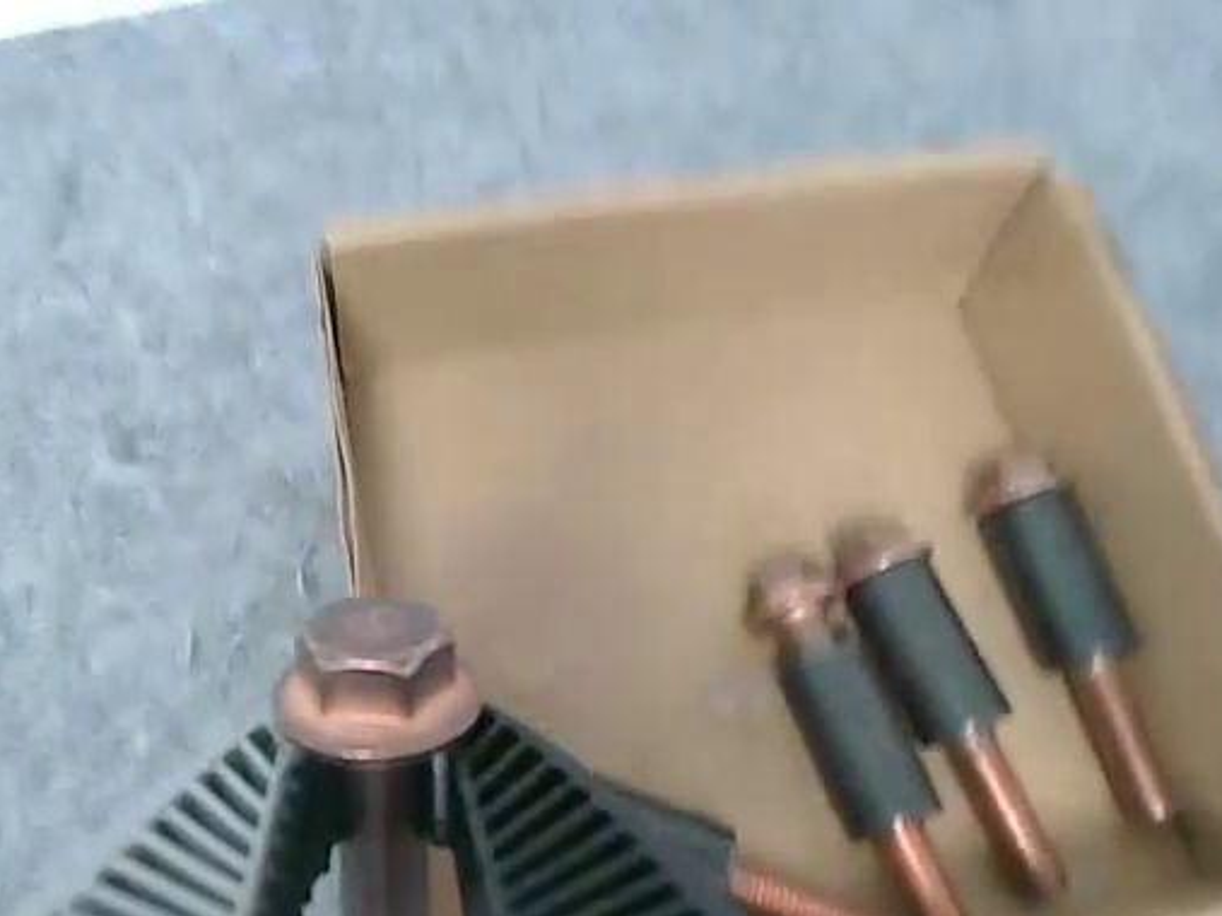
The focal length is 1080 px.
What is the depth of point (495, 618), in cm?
22.3
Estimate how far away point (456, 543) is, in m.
0.228
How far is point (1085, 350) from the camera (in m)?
0.224
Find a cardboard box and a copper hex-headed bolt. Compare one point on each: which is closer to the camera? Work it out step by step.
Cardboard box: at (603, 398), depth ≈ 24.4 cm
Copper hex-headed bolt: at (866, 758), depth ≈ 19.8 cm
Compare the depths: 19.8 < 24.4
Closer: copper hex-headed bolt
